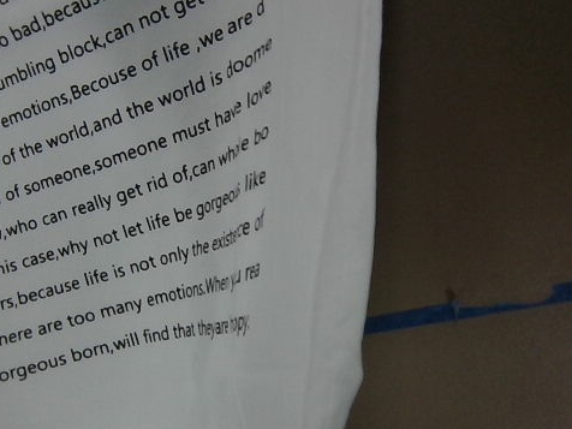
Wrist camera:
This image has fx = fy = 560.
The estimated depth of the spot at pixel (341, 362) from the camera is 19 centimeters.
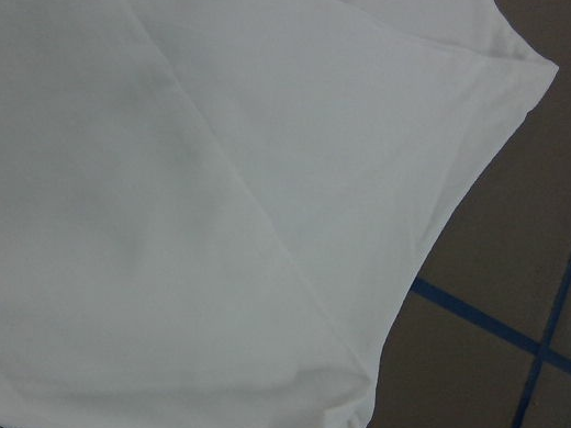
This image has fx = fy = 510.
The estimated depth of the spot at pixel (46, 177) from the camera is 22 centimeters.
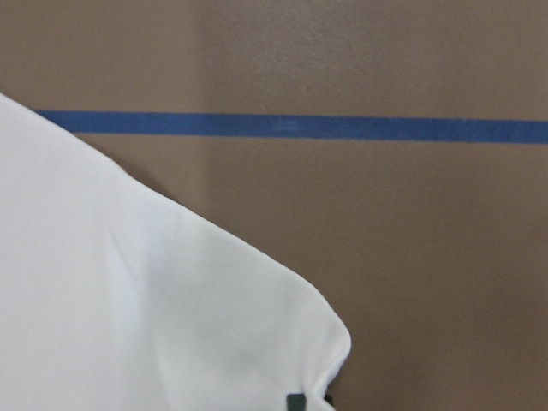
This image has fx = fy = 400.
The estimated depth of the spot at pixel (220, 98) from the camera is 18 centimeters.
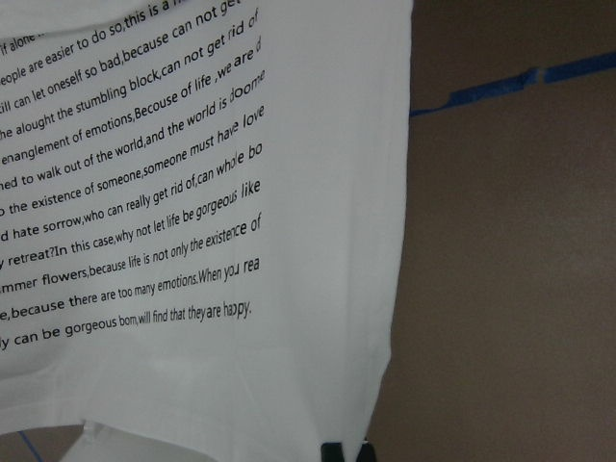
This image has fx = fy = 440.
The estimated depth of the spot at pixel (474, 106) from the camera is 31 centimeters.
